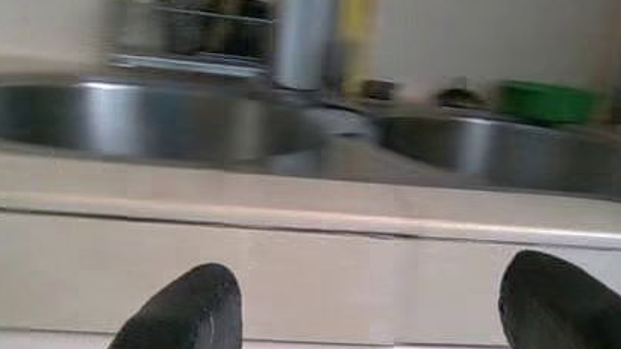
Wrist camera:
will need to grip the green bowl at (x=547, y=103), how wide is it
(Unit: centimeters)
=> approximately 5.7 centimeters
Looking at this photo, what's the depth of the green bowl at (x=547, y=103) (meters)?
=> approximately 0.829 meters
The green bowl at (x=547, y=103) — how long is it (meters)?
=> approximately 0.131 meters
